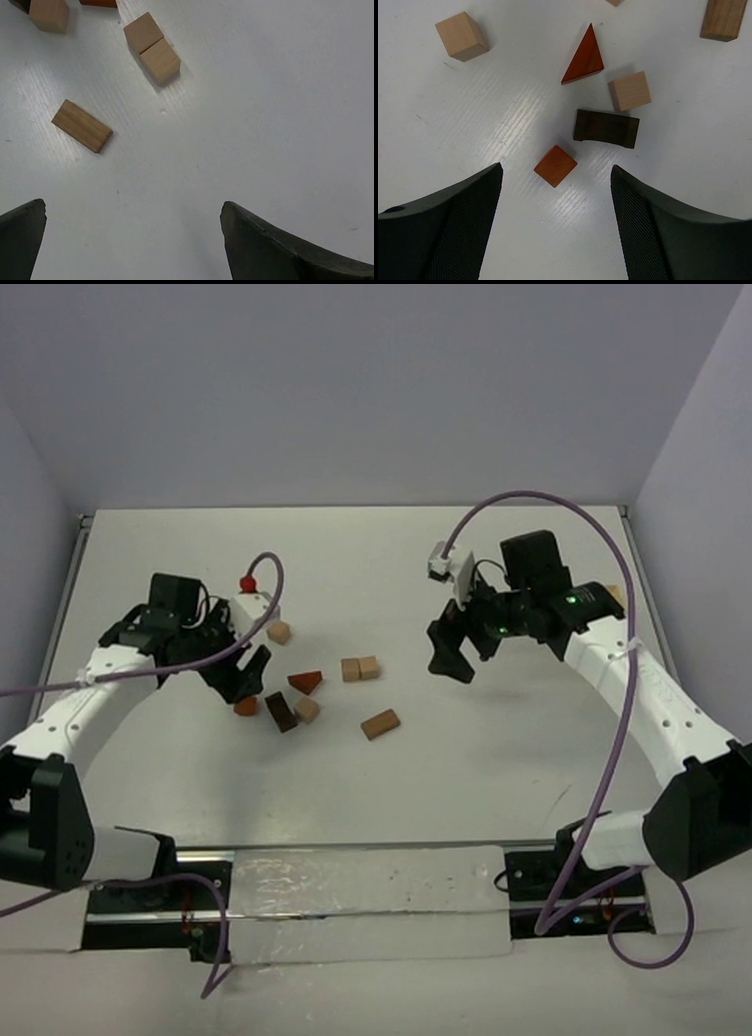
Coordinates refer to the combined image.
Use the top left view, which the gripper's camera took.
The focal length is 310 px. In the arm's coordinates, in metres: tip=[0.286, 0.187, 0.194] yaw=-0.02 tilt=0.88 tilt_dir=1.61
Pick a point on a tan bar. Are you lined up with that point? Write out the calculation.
Tan bar: at (83, 124)
Going straight down, the gripper lands at: (152, 188)
Offset right in the picture ≈ -0.071 m
Offset up in the picture ≈ 0.067 m
Picture right, in the arm's axes = (cos(yaw), sin(yaw)) = (cos(-0.02), sin(-0.02)) = (1.000, -0.020)
Picture up, in the arm's axes = (-sin(yaw), cos(yaw)) = (0.020, 1.000)
Move = offset right × picture right + offset up × picture up = -0.071 × (1.000, -0.020) + 0.067 × (0.020, 1.000) = (-0.070, 0.068) m
Goal = tip + move = (0.286, 0.187) + (-0.070, 0.068) = (0.216, 0.255) m
Distance to move = √((-0.070)² + 0.068²) = 0.098 m
Lined up (within 0.02 m)? 0.098 ≥ 0.02, so no
